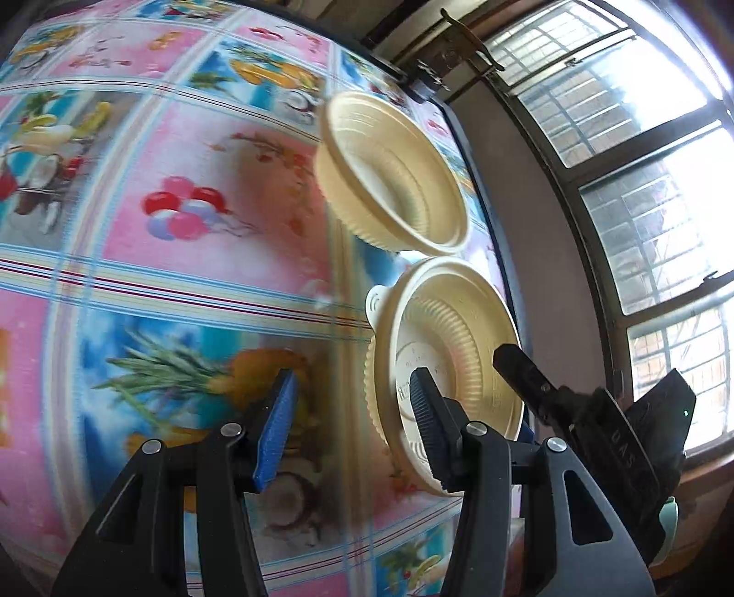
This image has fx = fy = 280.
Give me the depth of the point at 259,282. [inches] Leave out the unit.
5.3
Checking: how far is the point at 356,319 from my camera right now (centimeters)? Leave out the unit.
16.6
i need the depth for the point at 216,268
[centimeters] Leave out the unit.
12.3
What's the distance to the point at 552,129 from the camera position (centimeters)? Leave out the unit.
95.0
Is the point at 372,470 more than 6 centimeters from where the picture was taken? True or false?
true
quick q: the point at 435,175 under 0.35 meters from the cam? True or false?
true
